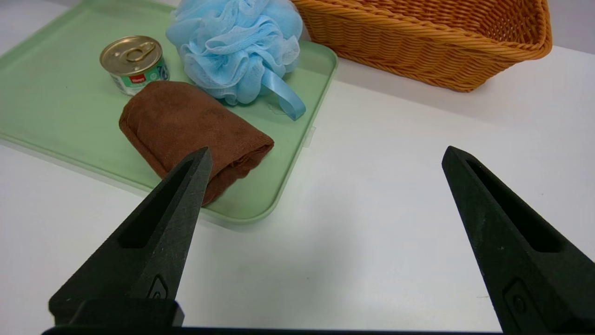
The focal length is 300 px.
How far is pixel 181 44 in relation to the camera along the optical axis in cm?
29.7

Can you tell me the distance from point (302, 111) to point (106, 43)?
282mm

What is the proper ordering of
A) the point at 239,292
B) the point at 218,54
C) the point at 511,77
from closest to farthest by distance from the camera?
the point at 239,292
the point at 218,54
the point at 511,77

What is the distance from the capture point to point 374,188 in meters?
0.300

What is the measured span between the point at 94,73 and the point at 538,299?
0.449 meters

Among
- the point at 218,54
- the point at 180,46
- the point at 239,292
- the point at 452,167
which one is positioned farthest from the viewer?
the point at 180,46

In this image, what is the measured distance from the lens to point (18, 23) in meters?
0.408

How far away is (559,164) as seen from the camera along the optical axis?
32.7 centimetres

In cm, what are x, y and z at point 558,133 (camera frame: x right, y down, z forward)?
(30.5, -4.3, 35.2)

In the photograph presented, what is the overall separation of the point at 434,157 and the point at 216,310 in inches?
10.20

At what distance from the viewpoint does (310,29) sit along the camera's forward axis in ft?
1.240

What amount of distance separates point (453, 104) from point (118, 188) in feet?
1.256

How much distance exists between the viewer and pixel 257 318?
0.765 ft

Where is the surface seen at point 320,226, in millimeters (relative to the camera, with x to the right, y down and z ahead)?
(18, 52, 276)

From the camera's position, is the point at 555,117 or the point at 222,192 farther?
the point at 555,117

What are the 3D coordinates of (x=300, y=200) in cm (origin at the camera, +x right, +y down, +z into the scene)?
(0.0, 2.9, 28.9)

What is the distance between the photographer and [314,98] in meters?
0.358

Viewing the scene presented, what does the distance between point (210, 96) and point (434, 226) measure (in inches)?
9.75

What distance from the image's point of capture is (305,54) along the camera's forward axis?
0.398 metres

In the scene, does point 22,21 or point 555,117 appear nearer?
point 555,117

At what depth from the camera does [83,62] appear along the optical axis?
1.222 ft

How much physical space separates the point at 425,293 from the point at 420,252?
35 mm
